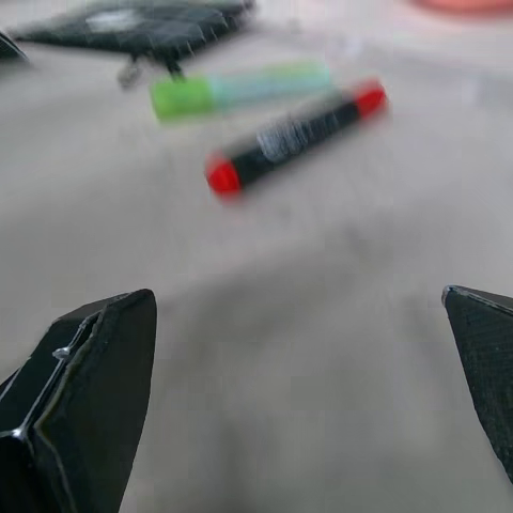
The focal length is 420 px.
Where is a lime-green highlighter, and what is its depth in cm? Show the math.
Position in the image: (193, 95)
Opposite edges: (152, 102), (328, 71)
Size in pixels = sqrt((328 - 152)^2 + (102 - 71)^2) = 179 px
Actual size: about 10.8 cm
Distance = focal length * actual size / size in pixels = 420 * 10.8 / 179 = 25.3 cm
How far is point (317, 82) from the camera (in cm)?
25.5
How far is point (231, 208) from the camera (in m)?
0.17
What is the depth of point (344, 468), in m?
0.09
